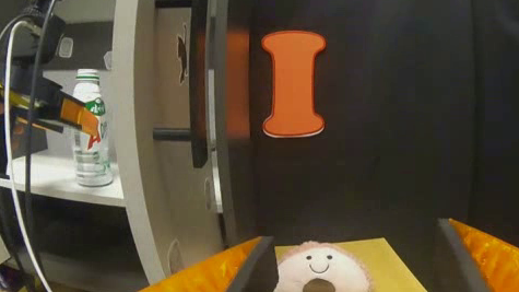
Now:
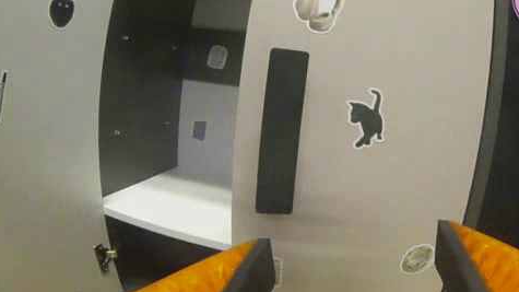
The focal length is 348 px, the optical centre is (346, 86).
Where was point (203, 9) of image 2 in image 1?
[53, 8]
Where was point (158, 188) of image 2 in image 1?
[24, 162]
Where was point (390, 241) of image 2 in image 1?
hidden
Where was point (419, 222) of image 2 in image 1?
hidden
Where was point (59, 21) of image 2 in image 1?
out of view
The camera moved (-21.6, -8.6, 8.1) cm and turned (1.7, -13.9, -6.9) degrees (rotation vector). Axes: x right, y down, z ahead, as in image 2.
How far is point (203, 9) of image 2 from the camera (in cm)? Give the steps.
Match in image 1: (53, 8)
Lens distortion: too large to triangulate
Estimated depth ≈ 70.0 cm
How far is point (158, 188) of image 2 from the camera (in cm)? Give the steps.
Match in image 1: (24, 162)
Lens distortion: too large to triangulate
Estimated depth ≈ 53.2 cm
